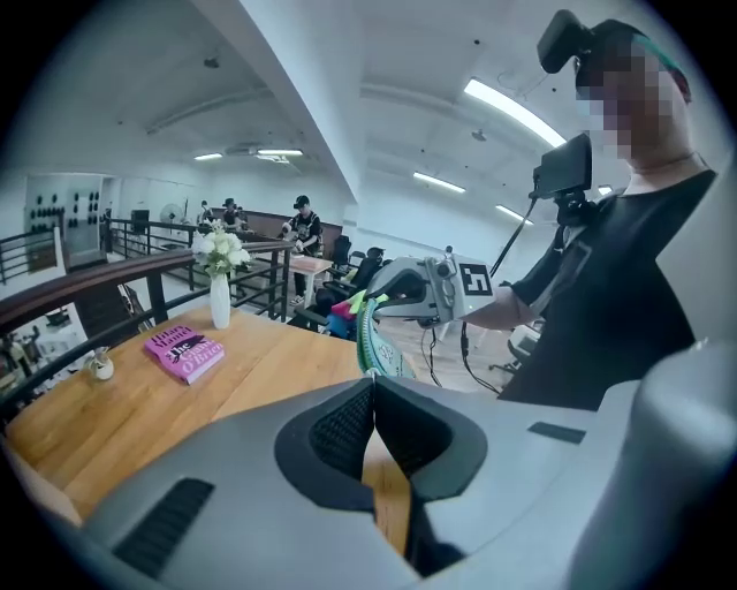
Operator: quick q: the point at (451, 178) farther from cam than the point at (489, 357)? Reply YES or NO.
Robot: YES
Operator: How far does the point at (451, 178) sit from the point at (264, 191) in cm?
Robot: It comes to 537 centimeters.
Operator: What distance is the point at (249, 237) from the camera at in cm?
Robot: Close to 157 centimeters.
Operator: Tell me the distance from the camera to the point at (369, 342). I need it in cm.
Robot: That's 16 centimeters.
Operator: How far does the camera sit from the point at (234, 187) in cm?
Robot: About 424 centimeters from the camera.
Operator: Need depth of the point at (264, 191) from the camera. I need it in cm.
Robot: 440 centimeters.
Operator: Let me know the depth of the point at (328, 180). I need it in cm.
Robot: It's about 446 centimeters away.
